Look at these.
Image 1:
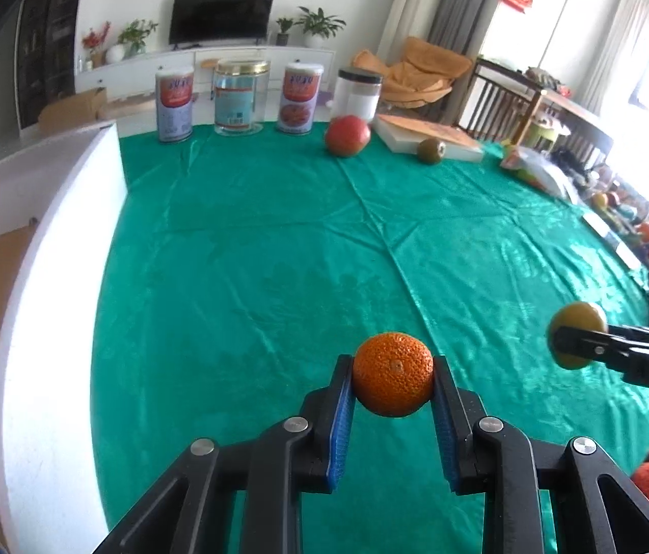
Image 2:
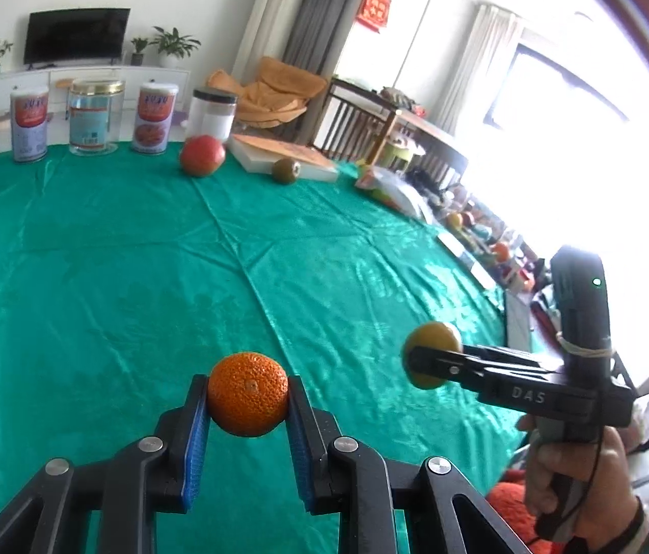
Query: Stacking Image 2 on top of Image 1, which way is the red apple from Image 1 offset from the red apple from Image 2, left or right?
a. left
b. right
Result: b. right
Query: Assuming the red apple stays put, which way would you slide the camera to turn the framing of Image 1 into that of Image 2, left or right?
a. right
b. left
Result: a. right
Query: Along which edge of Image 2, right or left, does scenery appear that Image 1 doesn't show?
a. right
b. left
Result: a. right
